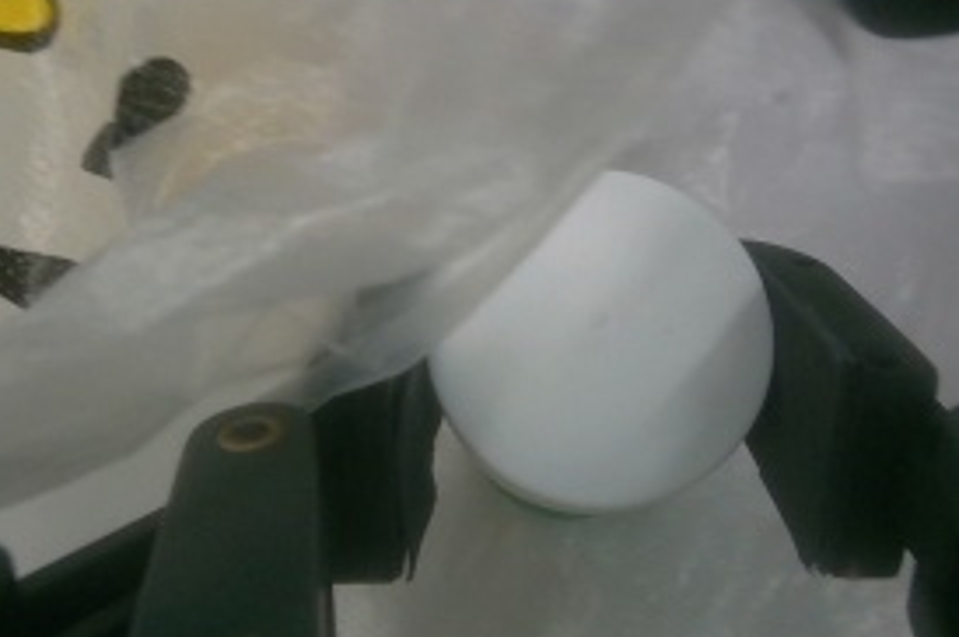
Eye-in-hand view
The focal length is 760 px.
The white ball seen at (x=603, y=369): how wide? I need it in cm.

Approx. 3.4 centimeters.

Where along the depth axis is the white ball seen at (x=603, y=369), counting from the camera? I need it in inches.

Approx. 2.9 inches.

